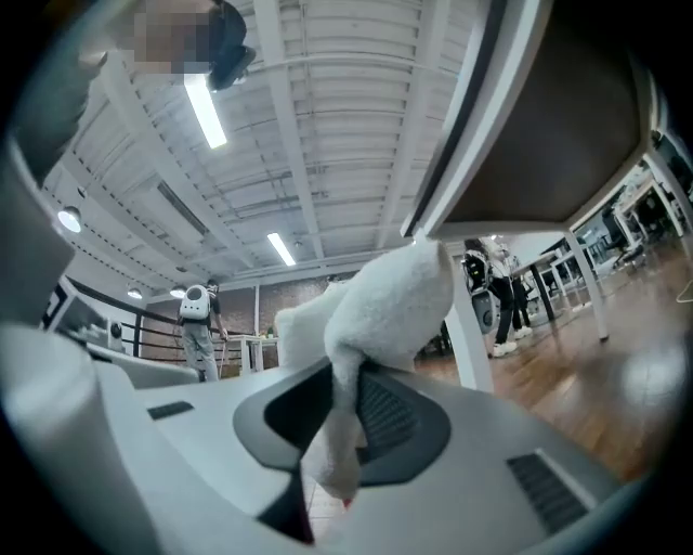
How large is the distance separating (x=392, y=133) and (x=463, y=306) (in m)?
2.66

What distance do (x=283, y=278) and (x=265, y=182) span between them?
265.4 cm

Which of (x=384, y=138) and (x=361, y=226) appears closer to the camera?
(x=384, y=138)

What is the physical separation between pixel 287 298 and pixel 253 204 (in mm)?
2470

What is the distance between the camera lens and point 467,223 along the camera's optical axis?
0.41 m

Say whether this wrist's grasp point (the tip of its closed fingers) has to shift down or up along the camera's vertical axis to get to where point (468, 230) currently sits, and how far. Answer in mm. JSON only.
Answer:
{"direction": "up", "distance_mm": 185}

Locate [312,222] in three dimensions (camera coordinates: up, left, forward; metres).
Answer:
(0.986, 0.639, 2.936)

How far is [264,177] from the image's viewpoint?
7.111ft

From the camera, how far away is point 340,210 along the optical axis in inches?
125.29

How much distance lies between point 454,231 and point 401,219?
3691mm

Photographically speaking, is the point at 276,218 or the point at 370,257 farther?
the point at 370,257

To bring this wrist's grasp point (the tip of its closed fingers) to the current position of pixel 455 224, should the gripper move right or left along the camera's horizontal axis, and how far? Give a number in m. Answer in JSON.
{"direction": "right", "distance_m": 0.316}

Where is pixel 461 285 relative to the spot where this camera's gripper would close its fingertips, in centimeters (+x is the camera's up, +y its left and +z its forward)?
(3.1, -25.1, 19.8)

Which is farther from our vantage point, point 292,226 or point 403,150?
point 292,226

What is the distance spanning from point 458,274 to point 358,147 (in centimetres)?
254.7

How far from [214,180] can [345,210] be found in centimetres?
242.1

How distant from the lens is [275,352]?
11.639ft

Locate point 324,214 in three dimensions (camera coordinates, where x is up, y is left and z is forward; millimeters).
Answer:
(1245, 451, 3176)

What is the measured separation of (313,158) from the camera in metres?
2.09

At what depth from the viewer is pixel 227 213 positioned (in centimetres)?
257.5

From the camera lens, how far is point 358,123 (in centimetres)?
170.1

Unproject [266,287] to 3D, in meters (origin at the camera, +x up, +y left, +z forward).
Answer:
(-0.344, 2.223, 4.288)

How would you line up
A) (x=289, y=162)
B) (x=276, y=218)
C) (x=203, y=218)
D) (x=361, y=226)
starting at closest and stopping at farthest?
(x=289, y=162) < (x=203, y=218) < (x=276, y=218) < (x=361, y=226)

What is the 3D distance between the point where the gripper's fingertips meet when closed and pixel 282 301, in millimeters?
4411

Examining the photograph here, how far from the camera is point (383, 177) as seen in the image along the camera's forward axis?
8.416 feet

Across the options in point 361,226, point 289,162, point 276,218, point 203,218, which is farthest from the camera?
point 361,226

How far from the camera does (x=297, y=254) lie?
4190mm
